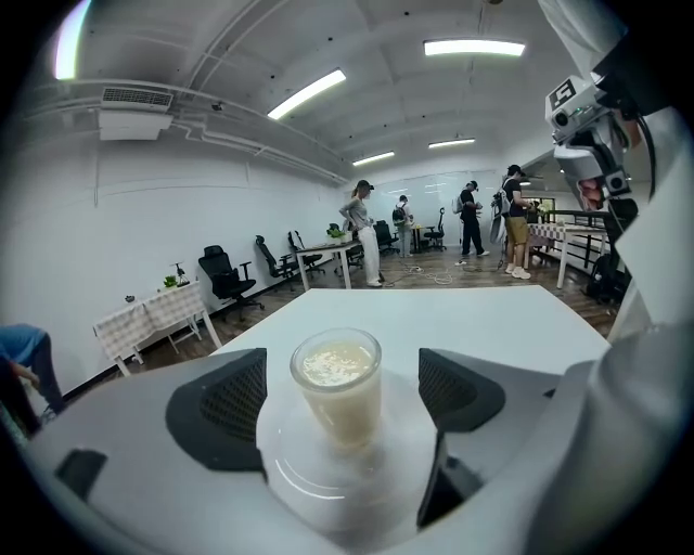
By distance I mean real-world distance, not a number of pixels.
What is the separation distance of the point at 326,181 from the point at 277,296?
171.72 inches

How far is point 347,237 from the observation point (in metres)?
2.24

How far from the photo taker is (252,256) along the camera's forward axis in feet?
9.47

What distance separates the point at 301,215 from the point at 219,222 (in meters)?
2.19

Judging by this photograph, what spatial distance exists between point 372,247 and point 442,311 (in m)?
2.21

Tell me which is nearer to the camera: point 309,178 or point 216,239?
point 216,239

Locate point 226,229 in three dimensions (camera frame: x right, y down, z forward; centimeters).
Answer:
(-211.2, -79.7, 240.9)

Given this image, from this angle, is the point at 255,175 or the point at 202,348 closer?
the point at 202,348

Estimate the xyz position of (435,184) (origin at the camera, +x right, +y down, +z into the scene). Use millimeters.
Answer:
(2815, -2895, 4478)

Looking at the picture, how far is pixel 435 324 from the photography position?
9.11 inches

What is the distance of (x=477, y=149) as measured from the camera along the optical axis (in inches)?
140.32

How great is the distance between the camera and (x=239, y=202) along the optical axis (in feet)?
8.54

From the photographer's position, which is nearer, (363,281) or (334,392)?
(334,392)

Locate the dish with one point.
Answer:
[315, 482]

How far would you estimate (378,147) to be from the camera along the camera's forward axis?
4.70 metres

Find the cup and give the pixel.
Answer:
(337,381)

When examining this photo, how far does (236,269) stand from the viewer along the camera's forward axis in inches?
87.69

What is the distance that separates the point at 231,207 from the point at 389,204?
4670 mm

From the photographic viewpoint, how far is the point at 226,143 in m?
1.84
